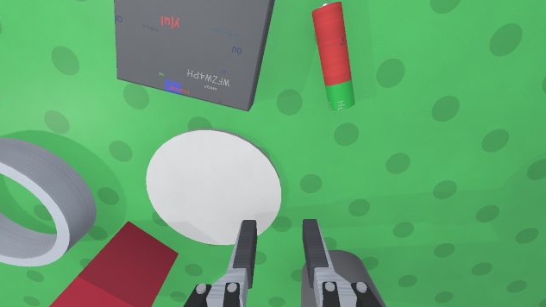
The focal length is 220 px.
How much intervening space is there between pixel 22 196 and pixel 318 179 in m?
0.222

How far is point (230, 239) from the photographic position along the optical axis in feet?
0.571

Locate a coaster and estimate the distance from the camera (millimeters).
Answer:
(213,185), 155 millimeters

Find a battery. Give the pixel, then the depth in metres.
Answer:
(334, 55), 0.110 metres

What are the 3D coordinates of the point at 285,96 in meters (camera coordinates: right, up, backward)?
(0.008, 0.034, -0.132)

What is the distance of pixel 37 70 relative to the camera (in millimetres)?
131

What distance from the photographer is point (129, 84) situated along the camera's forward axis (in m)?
0.133

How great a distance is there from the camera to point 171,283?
203 mm

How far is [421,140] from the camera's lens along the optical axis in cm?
14.1

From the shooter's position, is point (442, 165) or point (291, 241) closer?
point (442, 165)

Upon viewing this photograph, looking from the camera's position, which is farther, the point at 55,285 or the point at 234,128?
the point at 55,285

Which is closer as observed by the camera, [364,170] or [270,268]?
[364,170]

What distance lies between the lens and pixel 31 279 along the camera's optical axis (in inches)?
8.17

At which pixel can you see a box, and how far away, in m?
(194,46), 0.101 m

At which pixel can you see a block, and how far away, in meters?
(121, 273), 0.148 meters

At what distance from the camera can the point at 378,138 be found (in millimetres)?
141

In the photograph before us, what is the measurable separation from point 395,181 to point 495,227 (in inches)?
3.56

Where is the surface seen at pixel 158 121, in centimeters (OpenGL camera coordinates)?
(-7.3, 2.0, -14.1)

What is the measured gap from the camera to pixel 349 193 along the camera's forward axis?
0.158 metres

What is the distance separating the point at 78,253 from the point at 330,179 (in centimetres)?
22.0

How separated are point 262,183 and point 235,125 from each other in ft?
0.142
